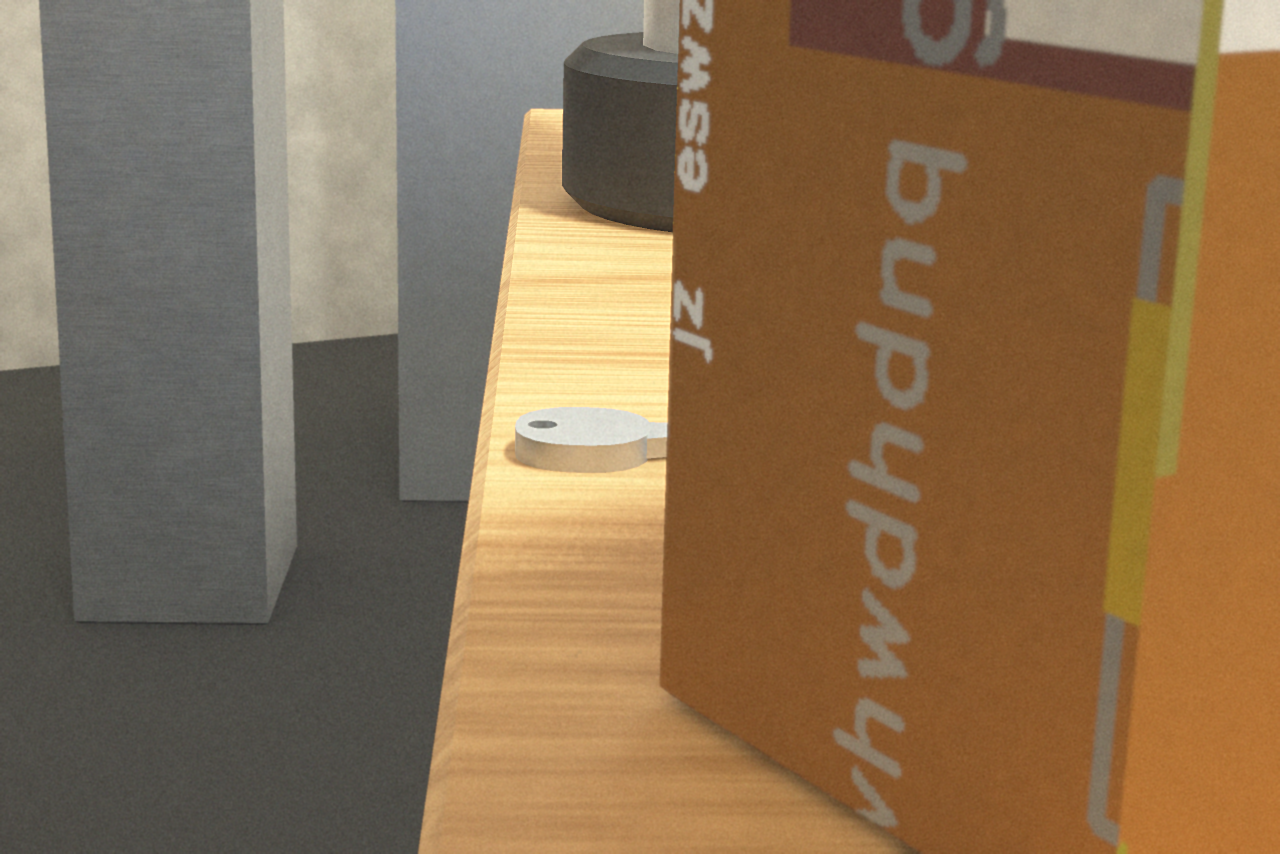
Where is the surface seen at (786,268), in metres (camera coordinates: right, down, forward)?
(0.012, -0.013, 0.171)

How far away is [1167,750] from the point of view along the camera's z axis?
0.15 m

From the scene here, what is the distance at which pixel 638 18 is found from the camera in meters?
2.27

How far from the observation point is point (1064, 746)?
0.15 metres

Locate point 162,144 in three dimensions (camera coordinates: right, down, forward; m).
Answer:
(-0.445, -0.263, 1.902)

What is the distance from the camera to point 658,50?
0.44 m

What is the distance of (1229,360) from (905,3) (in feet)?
0.12

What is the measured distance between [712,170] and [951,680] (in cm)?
4.9

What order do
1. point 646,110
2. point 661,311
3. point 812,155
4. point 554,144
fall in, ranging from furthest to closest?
1. point 554,144
2. point 646,110
3. point 661,311
4. point 812,155

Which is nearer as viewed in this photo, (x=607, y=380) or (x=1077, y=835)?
(x=1077, y=835)

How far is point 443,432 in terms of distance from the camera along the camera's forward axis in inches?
94.42

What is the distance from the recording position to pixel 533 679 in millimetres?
201

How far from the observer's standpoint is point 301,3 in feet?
9.88

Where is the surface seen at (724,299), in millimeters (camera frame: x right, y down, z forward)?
(7, -11, 179)

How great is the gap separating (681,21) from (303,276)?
3.00 m

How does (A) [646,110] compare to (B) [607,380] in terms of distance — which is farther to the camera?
(A) [646,110]

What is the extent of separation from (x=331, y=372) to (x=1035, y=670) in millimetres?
2873

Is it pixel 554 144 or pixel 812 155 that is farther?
pixel 554 144

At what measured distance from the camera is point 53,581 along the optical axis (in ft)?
7.04

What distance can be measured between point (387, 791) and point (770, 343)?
1.57 m

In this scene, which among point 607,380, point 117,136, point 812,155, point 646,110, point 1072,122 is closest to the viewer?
point 1072,122

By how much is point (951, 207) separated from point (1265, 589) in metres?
0.04

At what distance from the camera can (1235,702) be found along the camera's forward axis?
0.15 m
